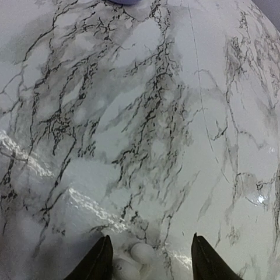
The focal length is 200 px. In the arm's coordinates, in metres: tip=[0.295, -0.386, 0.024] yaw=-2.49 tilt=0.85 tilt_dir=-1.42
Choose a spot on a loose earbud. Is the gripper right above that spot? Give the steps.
Loose earbud: at (142, 254)
Spot straight below the gripper: (140, 242)
Offset right in the image ≈ 0.000 m
Offset up in the image ≈ -0.008 m
Image right, in the arm's axes = (cos(yaw), sin(yaw)) = (cos(-2.49), sin(-2.49)) = (-0.795, -0.606)
Image up, in the arm's axes = (-sin(yaw), cos(yaw)) = (0.606, -0.795)
Move = offset right × image right + offset up × image up = 0.000 × (-0.795, -0.606) + (-0.008) × (0.606, -0.795) = (-0.005, 0.006) m
Goal = tip + move = (0.295, -0.386) + (-0.005, 0.006) = (0.290, -0.380) m
Length of the move = √((-0.005)² + 0.006²) = 0.008 m
Lined up (within 0.02 m)? 0.008 < 0.02, so yes
